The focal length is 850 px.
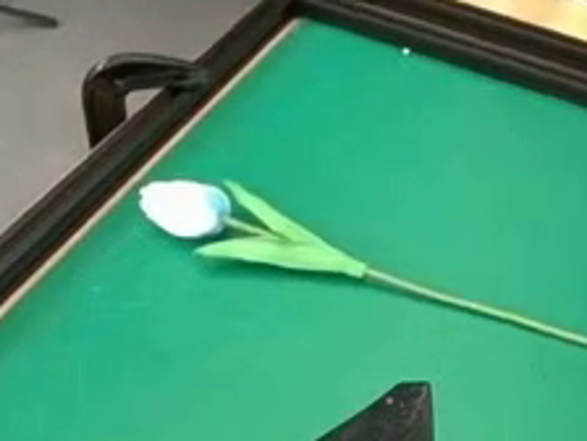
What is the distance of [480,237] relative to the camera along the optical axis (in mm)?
563

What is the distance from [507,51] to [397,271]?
0.270m

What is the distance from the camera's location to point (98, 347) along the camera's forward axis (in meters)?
0.500

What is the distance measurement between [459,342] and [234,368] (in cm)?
13.0

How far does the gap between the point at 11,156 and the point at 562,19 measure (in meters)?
1.465

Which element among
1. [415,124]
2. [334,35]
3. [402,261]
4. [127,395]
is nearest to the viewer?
[127,395]

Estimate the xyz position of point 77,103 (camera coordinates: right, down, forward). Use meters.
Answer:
(-0.466, -0.259, 2.117)

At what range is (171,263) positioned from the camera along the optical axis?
54.5 cm

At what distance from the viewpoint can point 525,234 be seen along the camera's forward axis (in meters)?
0.565

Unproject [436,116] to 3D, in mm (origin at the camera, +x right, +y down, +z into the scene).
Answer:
(112, -81, 662)

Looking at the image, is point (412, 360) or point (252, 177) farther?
point (252, 177)

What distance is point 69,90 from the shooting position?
2161mm

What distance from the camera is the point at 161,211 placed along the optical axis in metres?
0.549

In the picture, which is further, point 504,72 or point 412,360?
point 504,72

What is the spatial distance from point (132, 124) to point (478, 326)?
27.4 centimetres

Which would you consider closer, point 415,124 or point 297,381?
point 297,381

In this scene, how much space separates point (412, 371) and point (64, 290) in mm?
205

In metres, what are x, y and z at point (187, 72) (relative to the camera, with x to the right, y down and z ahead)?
(-0.070, -0.104, 0.649)

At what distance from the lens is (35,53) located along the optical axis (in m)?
2.266

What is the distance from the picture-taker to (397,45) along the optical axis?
732mm

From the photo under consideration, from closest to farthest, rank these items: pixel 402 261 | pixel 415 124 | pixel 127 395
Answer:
1. pixel 127 395
2. pixel 402 261
3. pixel 415 124

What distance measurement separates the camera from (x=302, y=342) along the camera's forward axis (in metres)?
0.500

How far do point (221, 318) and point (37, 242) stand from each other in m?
0.117
